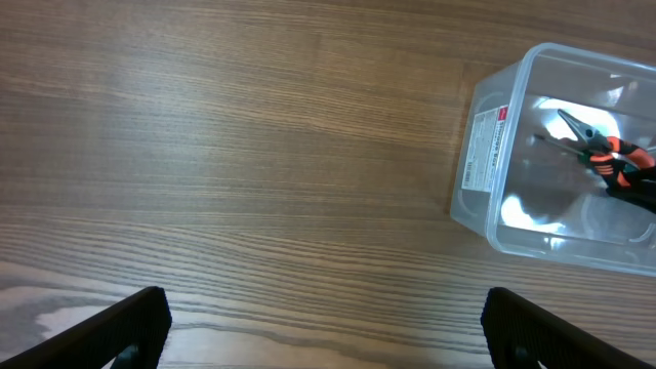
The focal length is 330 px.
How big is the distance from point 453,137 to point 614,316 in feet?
1.061

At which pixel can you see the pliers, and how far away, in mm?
(610, 155), 379 mm

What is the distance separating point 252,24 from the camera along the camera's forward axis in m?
0.343

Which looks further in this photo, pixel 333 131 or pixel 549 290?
pixel 549 290

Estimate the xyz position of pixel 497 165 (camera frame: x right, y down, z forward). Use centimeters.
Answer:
(14.9, -1.8, 29.2)

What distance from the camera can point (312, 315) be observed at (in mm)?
380

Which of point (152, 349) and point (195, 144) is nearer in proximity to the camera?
point (152, 349)

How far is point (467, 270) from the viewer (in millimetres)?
397

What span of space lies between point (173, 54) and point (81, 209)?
0.610 feet

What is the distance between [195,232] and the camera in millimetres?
356

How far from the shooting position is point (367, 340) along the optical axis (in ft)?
1.281

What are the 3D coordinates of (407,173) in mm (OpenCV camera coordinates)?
(89, -14, 377)

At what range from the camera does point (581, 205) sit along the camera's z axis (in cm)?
40.6

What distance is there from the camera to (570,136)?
1.297 feet

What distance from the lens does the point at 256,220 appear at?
36.2 cm

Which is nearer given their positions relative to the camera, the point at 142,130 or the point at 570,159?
the point at 142,130

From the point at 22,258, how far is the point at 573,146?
2.052 feet

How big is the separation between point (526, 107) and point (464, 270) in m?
0.204
